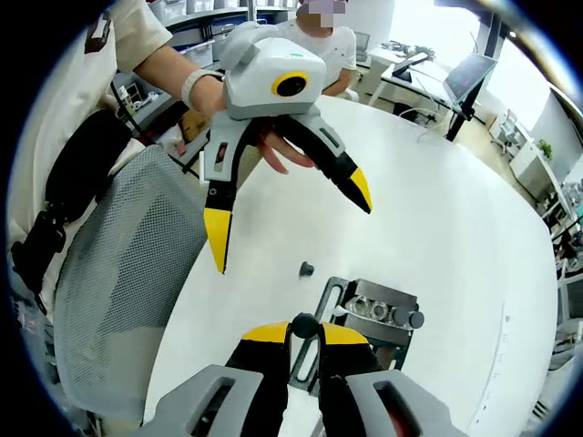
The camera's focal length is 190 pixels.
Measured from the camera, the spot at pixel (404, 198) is 30 centimeters away.
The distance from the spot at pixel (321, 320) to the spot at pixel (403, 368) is 14 centimeters.
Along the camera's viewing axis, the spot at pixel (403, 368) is 18 centimeters out.
